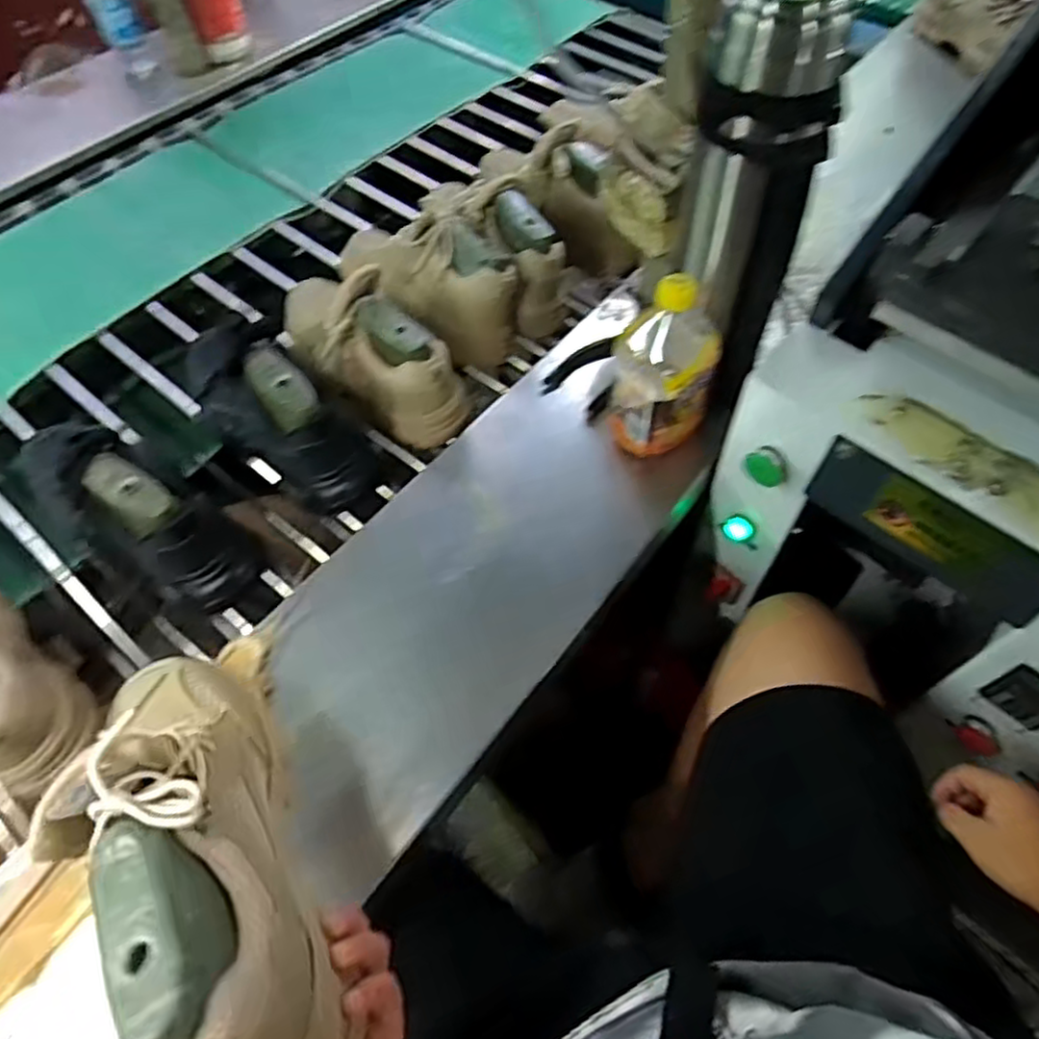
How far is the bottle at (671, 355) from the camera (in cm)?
70.1
